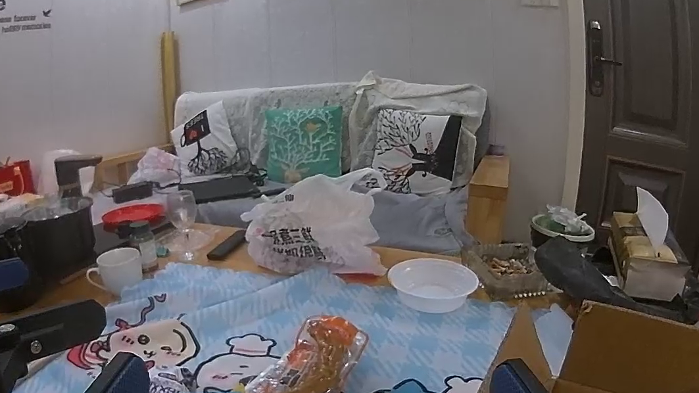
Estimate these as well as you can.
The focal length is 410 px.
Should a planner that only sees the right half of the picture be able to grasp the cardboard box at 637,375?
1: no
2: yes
2
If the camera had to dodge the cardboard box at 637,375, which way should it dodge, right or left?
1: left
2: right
1
